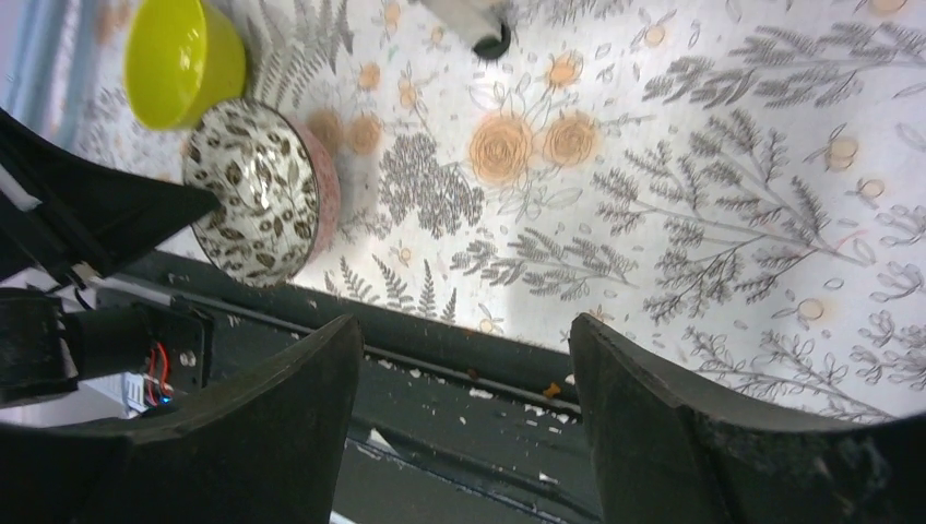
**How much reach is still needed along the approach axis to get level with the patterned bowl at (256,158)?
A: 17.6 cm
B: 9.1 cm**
A

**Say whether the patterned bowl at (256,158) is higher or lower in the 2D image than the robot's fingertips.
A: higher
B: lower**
A

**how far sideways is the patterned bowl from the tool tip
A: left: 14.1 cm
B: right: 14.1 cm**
A

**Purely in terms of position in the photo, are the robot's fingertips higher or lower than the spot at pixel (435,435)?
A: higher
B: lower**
A

